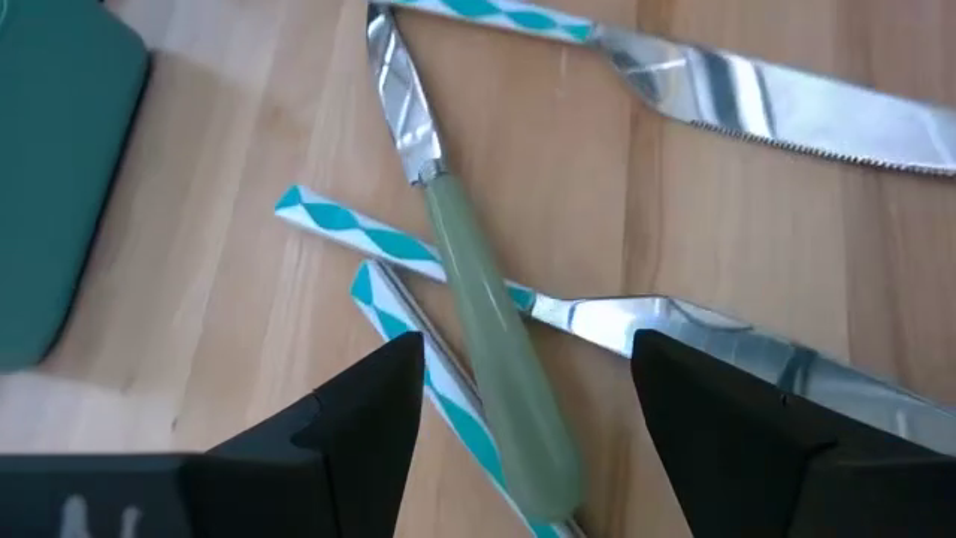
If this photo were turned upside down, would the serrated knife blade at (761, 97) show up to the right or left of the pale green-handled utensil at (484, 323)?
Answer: left
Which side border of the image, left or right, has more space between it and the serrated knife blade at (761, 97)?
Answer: left
